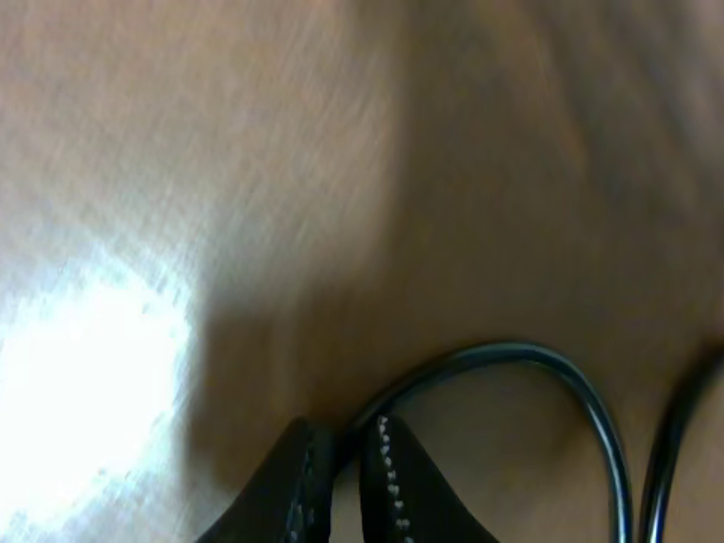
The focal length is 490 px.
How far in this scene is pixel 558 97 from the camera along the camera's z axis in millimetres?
95

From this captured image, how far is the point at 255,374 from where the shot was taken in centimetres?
9.3

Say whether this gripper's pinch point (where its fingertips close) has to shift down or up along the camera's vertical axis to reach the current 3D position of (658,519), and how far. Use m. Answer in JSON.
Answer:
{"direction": "down", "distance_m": 0.021}

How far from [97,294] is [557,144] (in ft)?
0.299

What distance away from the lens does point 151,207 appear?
8.6 centimetres

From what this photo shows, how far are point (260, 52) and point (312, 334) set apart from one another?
0.052 meters

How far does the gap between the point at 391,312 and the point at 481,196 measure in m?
0.028

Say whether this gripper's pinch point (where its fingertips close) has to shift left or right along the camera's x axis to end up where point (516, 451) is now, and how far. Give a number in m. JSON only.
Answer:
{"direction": "right", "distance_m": 0.036}

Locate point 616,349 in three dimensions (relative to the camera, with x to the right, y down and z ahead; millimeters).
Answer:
(53, 16, 103)

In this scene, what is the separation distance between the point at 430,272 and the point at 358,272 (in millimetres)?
14

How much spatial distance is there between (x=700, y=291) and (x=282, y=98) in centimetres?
9.4

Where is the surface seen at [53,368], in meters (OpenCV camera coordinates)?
(-0.057, 0.018, 0.087)

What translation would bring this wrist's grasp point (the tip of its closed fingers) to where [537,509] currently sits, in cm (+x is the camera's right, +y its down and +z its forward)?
(4.2, 1.7, 1.0)

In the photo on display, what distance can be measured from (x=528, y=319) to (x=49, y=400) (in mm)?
93

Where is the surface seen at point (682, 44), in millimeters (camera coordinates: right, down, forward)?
(63, -45, 97)

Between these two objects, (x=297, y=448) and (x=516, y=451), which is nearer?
(x=297, y=448)

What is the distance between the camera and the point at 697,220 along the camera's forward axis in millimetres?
103

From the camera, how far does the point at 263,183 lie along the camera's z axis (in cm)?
8.9

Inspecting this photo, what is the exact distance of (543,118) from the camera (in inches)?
3.74

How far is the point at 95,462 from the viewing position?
0.297ft

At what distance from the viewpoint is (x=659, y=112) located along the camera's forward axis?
98mm

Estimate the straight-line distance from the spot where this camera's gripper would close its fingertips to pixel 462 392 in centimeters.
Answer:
2.6

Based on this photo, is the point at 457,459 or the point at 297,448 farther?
the point at 457,459

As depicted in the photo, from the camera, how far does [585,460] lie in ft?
0.347
